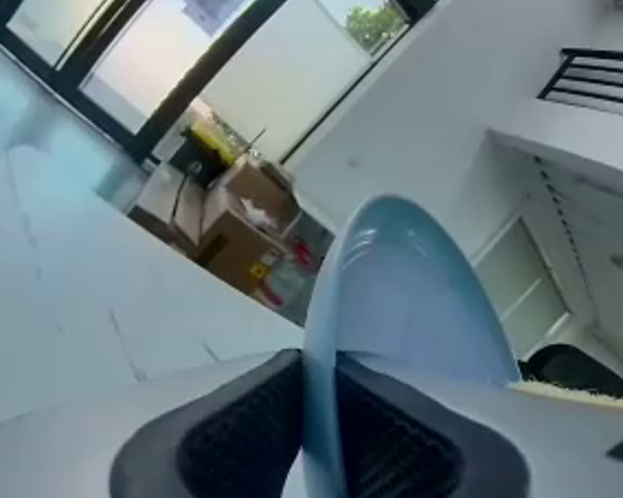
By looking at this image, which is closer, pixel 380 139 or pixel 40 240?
pixel 40 240

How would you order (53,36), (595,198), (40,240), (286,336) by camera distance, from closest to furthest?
1. (40,240)
2. (286,336)
3. (53,36)
4. (595,198)

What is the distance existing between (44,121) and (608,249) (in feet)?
17.444

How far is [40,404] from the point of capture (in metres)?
0.189

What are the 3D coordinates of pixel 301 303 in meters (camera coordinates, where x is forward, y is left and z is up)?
(2.147, 0.063, -0.355)

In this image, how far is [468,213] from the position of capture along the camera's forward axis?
10.289ft

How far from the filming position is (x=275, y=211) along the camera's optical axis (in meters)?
2.233

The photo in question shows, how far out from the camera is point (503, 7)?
2198mm

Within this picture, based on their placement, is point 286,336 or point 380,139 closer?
point 286,336

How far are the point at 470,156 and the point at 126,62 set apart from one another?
9.972 ft

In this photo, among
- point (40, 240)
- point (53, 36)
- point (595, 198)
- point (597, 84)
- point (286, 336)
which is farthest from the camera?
point (595, 198)

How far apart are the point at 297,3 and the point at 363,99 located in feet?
3.073

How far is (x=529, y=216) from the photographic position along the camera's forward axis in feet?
11.247

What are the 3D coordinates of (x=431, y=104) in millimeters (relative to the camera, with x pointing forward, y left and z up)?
(2481, -1008, 1180)

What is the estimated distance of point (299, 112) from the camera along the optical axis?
8.365ft

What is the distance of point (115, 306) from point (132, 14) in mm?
2527

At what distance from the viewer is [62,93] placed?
193.8 centimetres

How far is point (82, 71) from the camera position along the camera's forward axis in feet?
6.270

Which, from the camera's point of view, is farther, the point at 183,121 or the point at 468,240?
the point at 468,240

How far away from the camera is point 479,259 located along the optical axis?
3.495 metres

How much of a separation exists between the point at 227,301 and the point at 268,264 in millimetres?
1467

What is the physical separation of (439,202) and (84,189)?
9.854 feet

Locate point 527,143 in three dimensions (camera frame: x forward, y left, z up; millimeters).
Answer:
(2423, -1848, 835)
